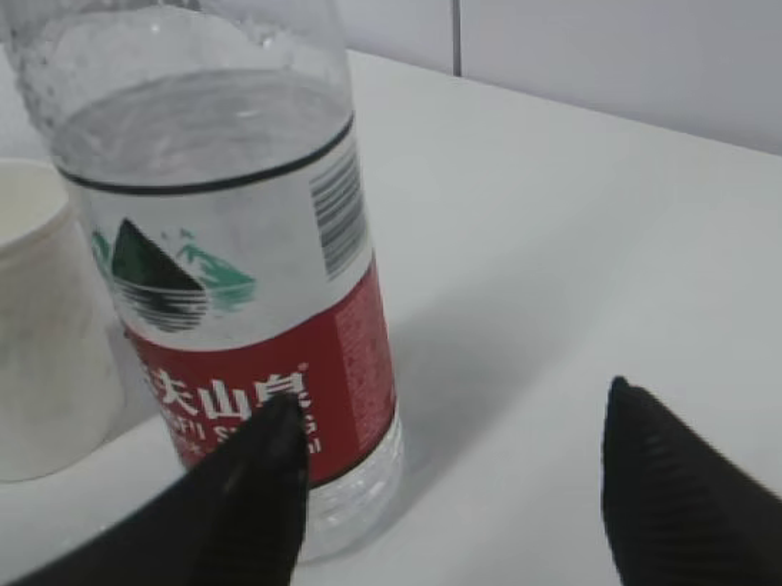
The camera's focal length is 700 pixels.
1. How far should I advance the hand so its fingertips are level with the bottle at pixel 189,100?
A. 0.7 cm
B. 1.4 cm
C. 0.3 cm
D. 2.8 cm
D.
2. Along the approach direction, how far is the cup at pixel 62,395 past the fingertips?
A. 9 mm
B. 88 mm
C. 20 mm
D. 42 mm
B.
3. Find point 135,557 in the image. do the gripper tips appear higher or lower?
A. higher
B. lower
A.
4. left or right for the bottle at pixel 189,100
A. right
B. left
B.
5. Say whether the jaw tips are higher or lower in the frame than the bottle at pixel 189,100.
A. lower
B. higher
A.
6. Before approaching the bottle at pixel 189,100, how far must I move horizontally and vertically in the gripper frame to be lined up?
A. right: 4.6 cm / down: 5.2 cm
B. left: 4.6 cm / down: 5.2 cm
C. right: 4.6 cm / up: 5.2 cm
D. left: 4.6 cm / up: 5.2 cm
D.
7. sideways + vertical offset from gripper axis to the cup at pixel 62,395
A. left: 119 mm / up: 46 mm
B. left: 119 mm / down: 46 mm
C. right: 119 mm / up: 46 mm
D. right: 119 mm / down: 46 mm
B.
